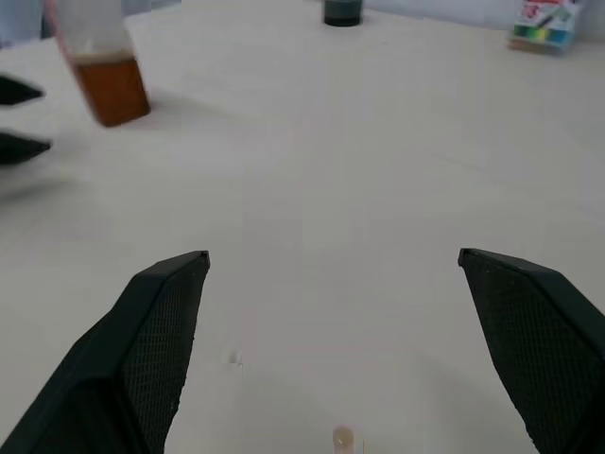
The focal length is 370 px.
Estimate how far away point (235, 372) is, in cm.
15.0
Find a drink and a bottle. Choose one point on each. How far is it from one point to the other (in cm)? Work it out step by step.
Drink: pixel (110, 79), depth: about 35.2 cm
Bottle: pixel (93, 37), depth: about 32.9 cm
Offset in the image plane: about 2.9 cm
Depth offset = 35.2 - 32.9 = 2.3 cm
Distance = sqrt(offset in the image plane^2 + depth offset^2) = sqrt(2.9^2 + 2.3^2) = 3.7 cm
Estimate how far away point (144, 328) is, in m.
0.062
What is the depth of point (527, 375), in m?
0.073
